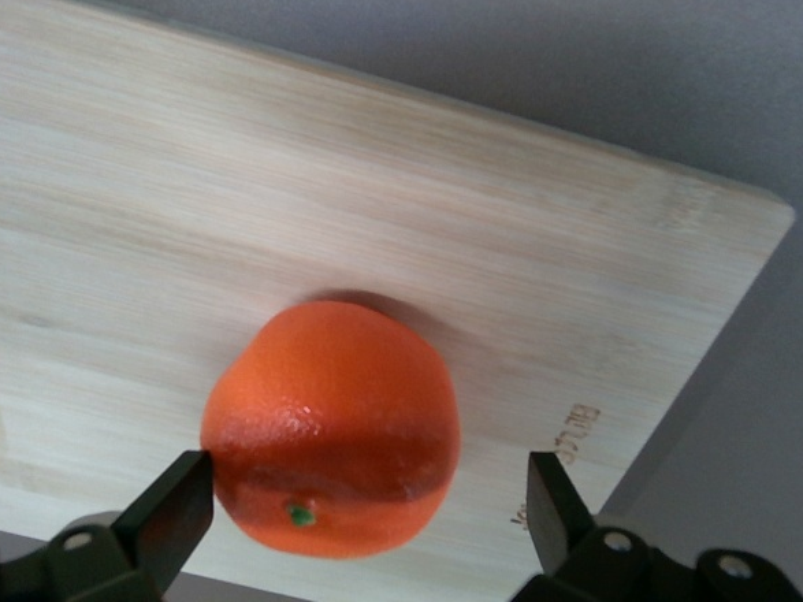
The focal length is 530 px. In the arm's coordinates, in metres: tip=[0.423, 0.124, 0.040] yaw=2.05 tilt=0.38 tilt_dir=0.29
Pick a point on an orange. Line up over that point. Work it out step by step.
Orange: at (330, 424)
Where the gripper would land: (371, 480)
Error right in the image ≈ -0.007 m
Error up in the image ≈ 0.036 m
Image right, in the arm's axes = (cos(yaw), sin(yaw)) = (cos(2.05), sin(2.05)) = (-0.461, 0.887)
Image up, in the arm's axes = (-sin(yaw), cos(yaw)) = (-0.887, -0.461)
Move = error right * image right + error up * image up = -0.007 * (-0.461, 0.887) + 0.036 * (-0.887, -0.461) = (-0.029, -0.023) m
Goal = tip + move = (0.423, 0.124) + (-0.029, -0.023) = (0.394, 0.101) m
Length of the move = sqrt((-0.029)^2 + (-0.023)^2) = 0.037 m
Already lined up (within 0.02 m)? 0.037 >= 0.02, so no
